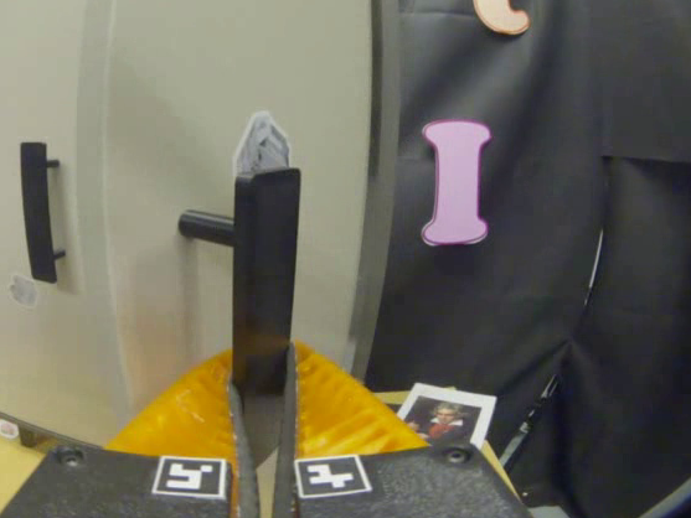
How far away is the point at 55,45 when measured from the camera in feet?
0.774

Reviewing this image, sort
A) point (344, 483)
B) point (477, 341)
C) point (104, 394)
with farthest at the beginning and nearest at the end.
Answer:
point (477, 341) → point (104, 394) → point (344, 483)

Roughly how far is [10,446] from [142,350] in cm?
53.3

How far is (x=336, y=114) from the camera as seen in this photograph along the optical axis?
294mm

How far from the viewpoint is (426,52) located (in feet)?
2.591

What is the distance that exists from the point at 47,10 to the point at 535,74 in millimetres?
1011

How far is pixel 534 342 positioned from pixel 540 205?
0.461 m

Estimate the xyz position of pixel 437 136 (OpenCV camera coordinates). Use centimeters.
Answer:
(21.7, -29.9, 84.1)

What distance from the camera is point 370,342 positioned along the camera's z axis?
1.242 feet

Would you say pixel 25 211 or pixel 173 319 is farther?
pixel 173 319

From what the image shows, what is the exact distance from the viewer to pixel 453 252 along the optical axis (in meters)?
0.950

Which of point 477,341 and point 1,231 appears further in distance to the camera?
point 477,341

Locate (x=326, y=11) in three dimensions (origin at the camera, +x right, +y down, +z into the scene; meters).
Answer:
(-0.004, -0.221, 0.260)

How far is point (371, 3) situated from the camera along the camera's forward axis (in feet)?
0.868

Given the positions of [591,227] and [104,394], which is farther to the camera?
[591,227]

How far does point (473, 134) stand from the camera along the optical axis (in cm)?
84.6

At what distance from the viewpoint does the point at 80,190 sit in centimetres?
29.1

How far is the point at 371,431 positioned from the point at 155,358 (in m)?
0.349

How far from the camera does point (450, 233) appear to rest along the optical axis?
2.998 feet

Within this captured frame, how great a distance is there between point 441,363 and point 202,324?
2.840 feet

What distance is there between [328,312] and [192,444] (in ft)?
0.912

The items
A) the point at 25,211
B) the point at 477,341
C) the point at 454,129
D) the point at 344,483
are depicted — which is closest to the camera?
the point at 344,483

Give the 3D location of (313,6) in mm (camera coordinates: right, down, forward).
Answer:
(-15, -226, 257)
